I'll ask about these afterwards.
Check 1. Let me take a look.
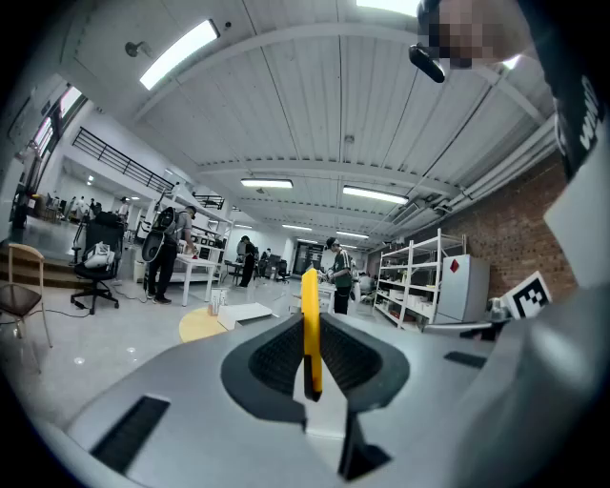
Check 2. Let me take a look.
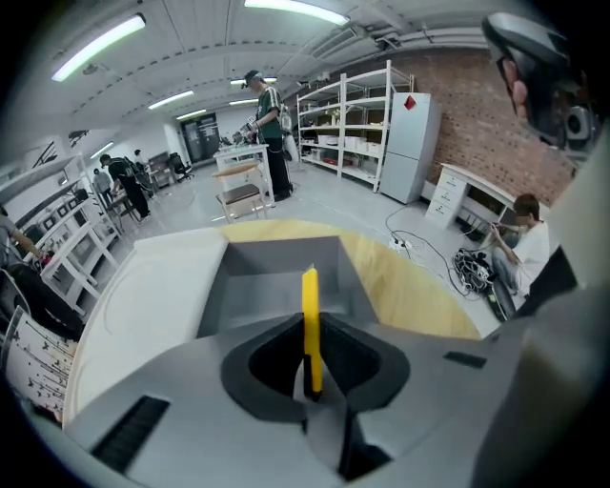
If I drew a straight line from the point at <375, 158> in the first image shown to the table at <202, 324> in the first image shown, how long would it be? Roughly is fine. 2.8 m
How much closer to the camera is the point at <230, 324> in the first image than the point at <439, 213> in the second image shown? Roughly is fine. 0.9 m
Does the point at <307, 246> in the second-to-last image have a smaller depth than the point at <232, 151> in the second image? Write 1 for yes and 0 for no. 0
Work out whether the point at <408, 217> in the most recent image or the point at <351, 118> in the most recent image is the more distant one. the point at <351, 118> in the most recent image
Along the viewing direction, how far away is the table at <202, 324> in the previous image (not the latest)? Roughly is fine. 0.5 m
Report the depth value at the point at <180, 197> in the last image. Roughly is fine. 2.7 m
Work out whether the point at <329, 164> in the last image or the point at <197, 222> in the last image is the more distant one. the point at <329, 164> in the last image
